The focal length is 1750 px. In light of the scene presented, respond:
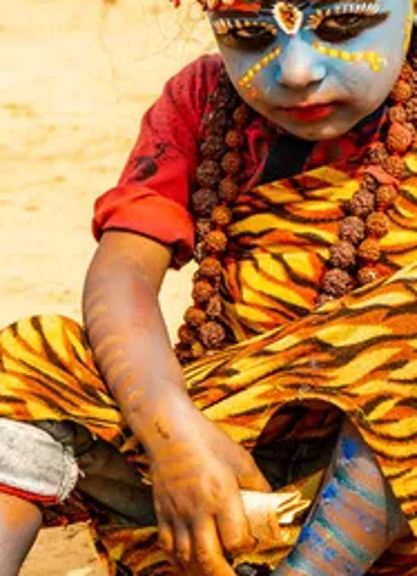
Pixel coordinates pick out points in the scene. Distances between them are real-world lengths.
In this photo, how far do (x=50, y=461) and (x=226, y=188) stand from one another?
561 millimetres

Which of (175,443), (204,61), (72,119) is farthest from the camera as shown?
(72,119)

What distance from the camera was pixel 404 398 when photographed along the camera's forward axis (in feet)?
8.39

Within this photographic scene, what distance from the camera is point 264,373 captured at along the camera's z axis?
2694 mm

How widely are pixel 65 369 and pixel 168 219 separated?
0.33m

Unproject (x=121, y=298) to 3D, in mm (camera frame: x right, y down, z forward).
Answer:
(-140, 16, 2818)

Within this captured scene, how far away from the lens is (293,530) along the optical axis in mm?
2708

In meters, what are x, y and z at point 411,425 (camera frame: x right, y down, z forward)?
(0.30, 0.20, 2.56)

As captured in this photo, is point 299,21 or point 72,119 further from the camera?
point 72,119

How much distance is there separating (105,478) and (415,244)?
2.07ft

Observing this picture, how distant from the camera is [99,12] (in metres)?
9.50

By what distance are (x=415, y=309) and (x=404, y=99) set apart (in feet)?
1.53

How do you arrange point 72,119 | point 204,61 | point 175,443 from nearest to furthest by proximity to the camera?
point 175,443 < point 204,61 < point 72,119

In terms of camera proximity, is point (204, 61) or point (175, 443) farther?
point (204, 61)

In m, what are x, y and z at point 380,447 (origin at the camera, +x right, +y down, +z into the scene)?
(0.25, 0.23, 2.56)

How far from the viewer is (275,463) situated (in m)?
2.85

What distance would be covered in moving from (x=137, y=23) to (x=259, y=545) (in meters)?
6.75

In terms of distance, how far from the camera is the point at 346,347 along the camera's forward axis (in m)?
2.60

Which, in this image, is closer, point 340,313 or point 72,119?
point 340,313

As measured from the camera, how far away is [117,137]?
271 inches

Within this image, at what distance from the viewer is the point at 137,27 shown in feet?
29.8

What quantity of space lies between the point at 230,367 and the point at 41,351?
30 centimetres

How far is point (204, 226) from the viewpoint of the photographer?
297 centimetres
